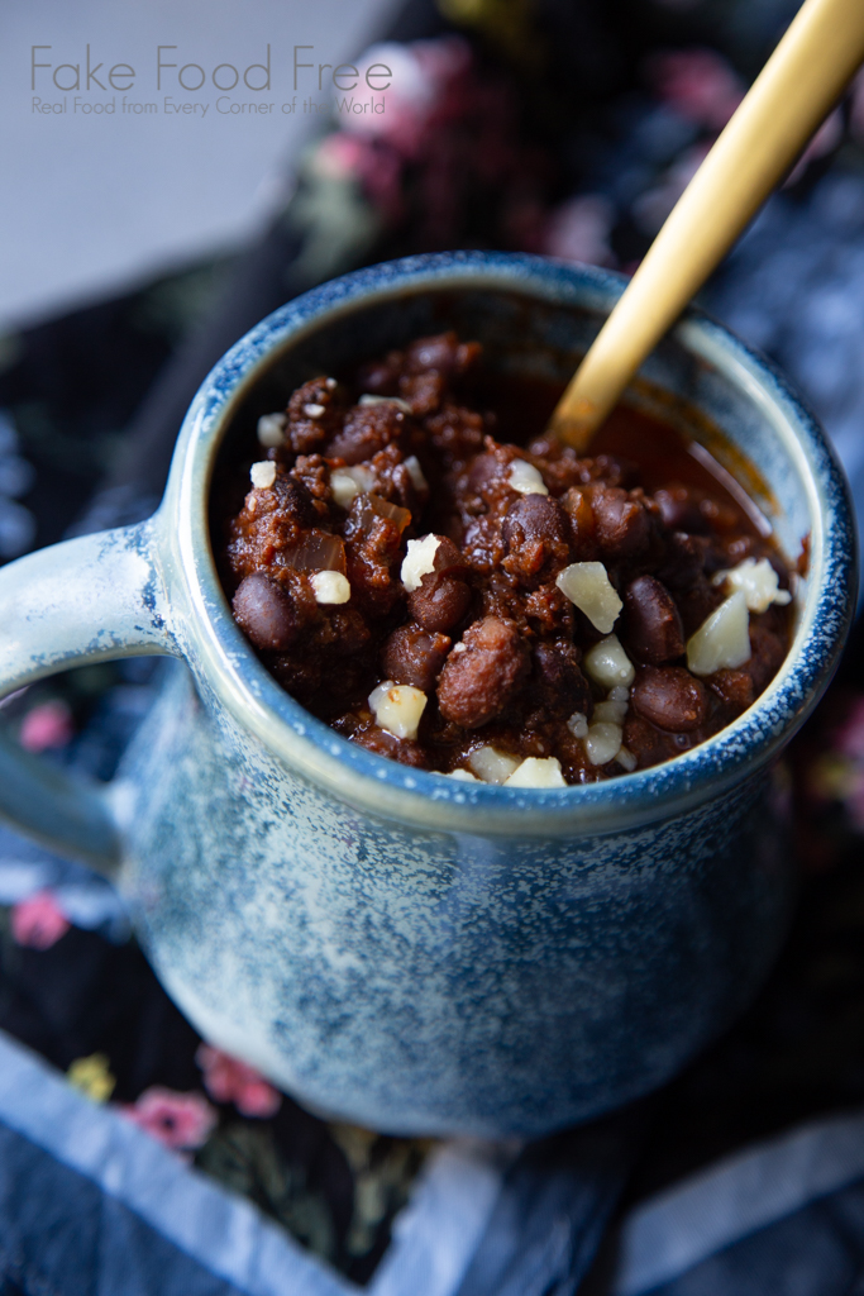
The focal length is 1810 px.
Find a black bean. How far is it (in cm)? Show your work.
Position in the image: (483, 672)
Edge pixels: (454, 723), (511, 623)
Size in pixels = √((511 − 454)² + (723 − 623)²) = 115 px
Real size ≈ 1.4 cm
Distance from the camera = focal length × real size / size in pixels = 1810 × 1.4 / 115 = 22.0 cm
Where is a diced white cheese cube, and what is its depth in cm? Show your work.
Position in the image: (721, 638)
Edge pixels: (698, 673), (745, 598)
Size in pixels = √((745 − 698)² + (673 − 598)²) = 89 px
Real size ≈ 1.1 cm
Distance from the camera = focal length × real size / size in pixels = 1810 × 1.1 / 89 = 22.4 cm
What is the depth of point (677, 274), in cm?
23.7
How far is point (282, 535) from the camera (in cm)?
21.9
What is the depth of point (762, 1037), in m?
0.31
